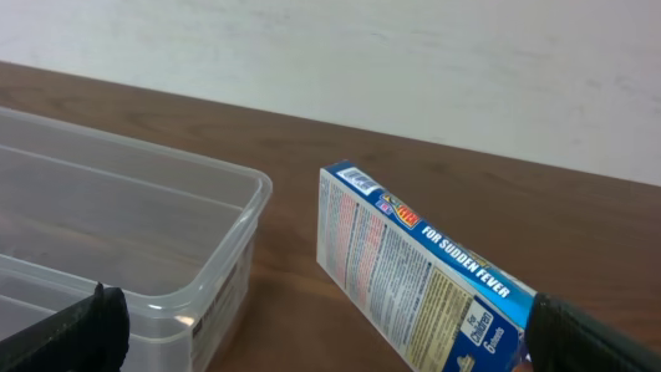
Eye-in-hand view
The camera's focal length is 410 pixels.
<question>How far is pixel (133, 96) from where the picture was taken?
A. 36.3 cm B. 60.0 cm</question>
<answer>B</answer>
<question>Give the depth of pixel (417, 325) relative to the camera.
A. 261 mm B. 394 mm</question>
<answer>A</answer>
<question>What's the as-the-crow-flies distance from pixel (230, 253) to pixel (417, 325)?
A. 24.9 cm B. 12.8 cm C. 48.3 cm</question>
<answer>B</answer>
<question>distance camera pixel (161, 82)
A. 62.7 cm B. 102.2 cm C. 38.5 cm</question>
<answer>A</answer>
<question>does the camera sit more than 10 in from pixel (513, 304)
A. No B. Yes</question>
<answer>A</answer>
